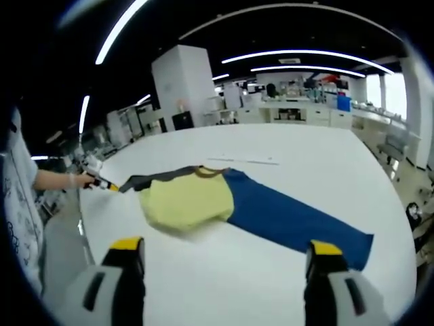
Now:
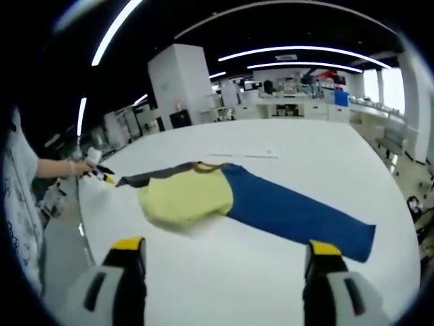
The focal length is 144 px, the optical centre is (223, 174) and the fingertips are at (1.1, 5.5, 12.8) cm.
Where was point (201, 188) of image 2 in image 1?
[202, 193]
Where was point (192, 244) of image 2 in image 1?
[193, 249]
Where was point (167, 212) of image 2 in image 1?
[169, 217]
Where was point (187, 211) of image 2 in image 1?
[188, 217]
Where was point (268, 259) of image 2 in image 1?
[268, 266]
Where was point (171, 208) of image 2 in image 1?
[172, 213]
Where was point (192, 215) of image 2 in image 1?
[194, 221]
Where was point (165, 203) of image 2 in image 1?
[166, 207]
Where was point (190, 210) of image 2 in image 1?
[192, 216]
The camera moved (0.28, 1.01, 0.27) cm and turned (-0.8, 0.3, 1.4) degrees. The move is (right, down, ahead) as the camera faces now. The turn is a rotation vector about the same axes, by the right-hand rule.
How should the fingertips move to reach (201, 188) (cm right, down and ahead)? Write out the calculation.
In image 1: (202, 193)
Lens distortion: small
With the camera's turn undone = (202, 193) rotated by (0.8, -0.3, -1.4) degrees = (202, 191)
Shift in y = 191 − 188 = 3 px, too small to triangulate
Depth ≈ 38.4 cm
Right of the camera = (x − centre x) × depth / focal length = (201 − 223) × 38.4 / 144 = -5.9 cm
Down from the camera = (y − centre y) × depth / focal length = (188 − 174) × 38.4 / 144 = 3.7 cm
From the fingertips = (right, down, depth) − fingertips = (-5.9, 3.7, 38.4) − (1.1, 5.5, 12.8) = (-7.0, -1.8, 25.6) cm
Between the fingers? no
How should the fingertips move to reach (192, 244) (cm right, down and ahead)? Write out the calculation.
In image 1: (193, 249)
Lens distortion: too large to triangulate
Depth ≈ 24.5 cm
Right of the camera ≈ -5.9 cm
Down from the camera ≈ 13.3 cm
From the fingertips = (right, down, depth) − fingertips = (-5.9, 13.3, 24.5) − (1.1, 5.5, 12.8) = (-7.0, 7.8, 11.7) cm
Between the fingers? no
